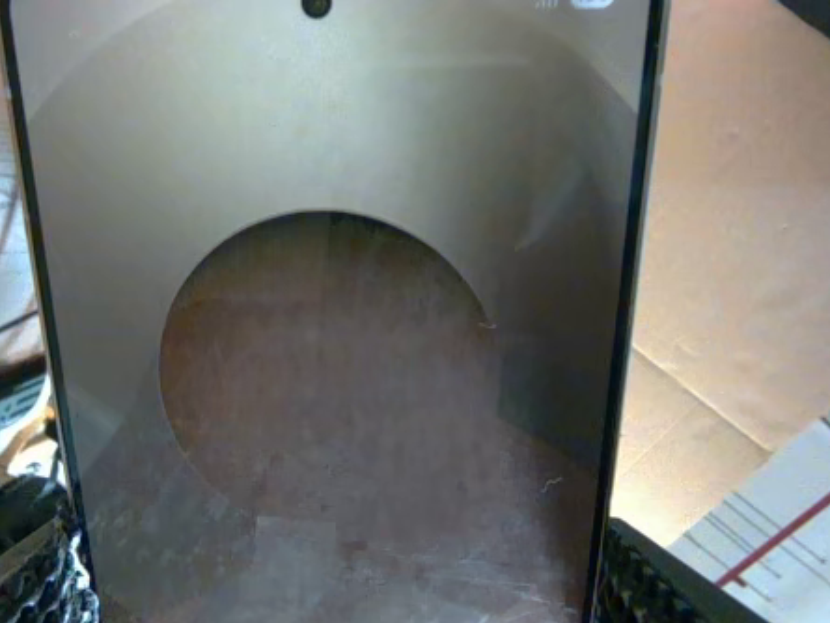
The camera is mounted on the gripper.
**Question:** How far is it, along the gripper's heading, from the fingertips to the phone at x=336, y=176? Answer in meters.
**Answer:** ~0.008 meters

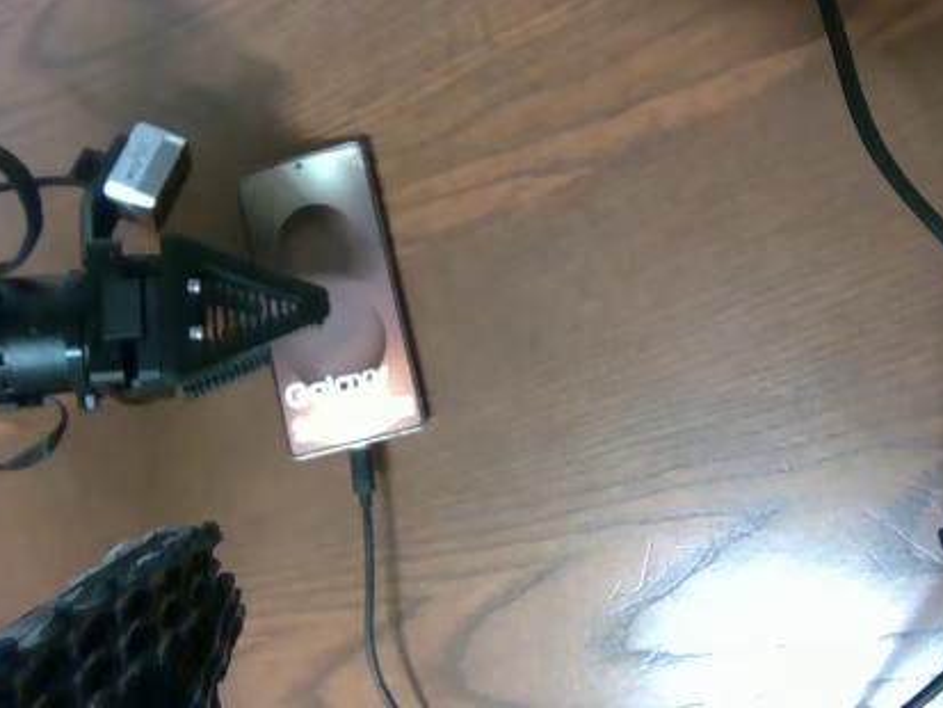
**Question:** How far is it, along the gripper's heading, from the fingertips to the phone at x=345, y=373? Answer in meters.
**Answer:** ~0.284 meters

